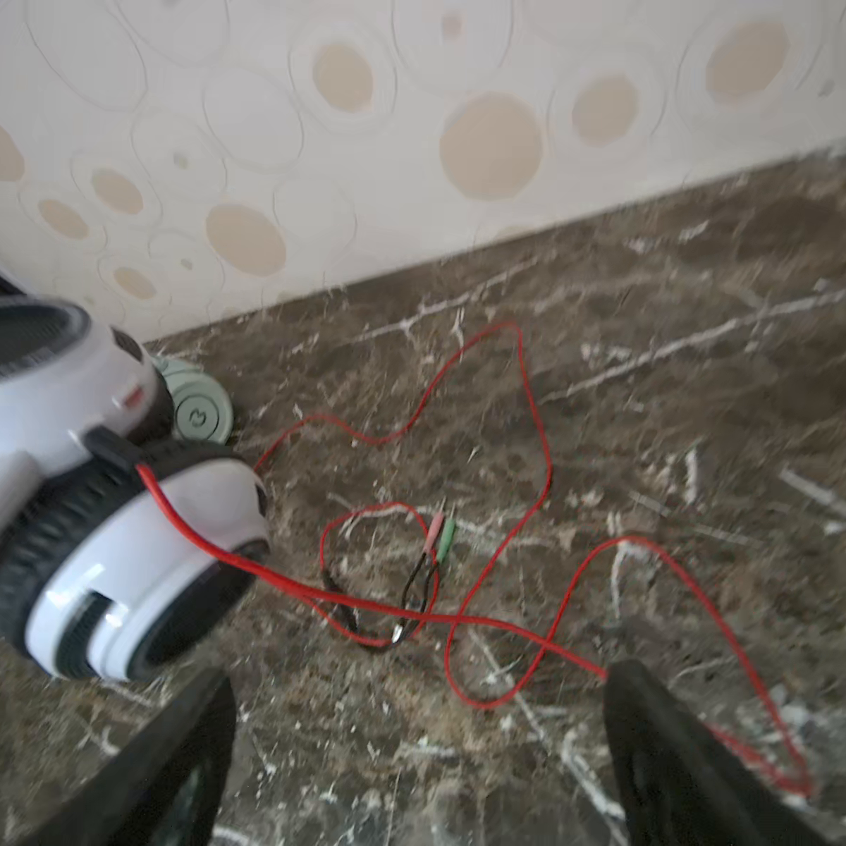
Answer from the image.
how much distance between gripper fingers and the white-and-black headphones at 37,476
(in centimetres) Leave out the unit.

15.0

